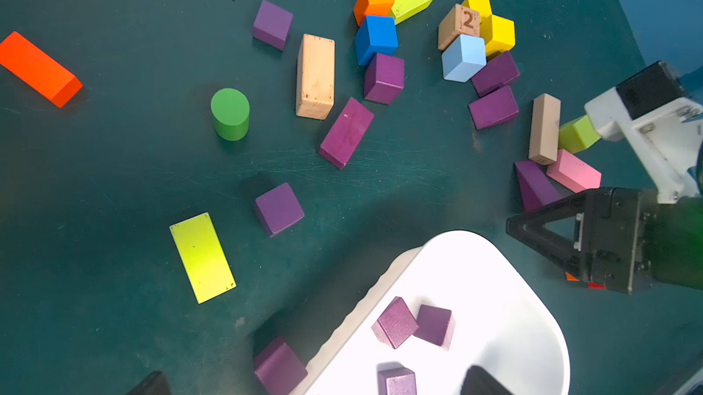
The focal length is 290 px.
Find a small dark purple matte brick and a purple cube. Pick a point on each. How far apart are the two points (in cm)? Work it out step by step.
Small dark purple matte brick: pixel (281, 373), depth ≈ 21.2 cm
Purple cube: pixel (272, 25), depth ≈ 26.2 cm
Difference in the image plane ≈ 26.6 cm
Depth difference = 26.2 - 21.2 = 5.0 cm
Total distance = √(difference in the image plane² + depth difference²) = √(26.6² + 5.0²) = 27.1 cm
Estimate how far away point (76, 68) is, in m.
0.23
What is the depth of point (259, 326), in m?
0.24
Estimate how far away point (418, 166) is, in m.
0.30
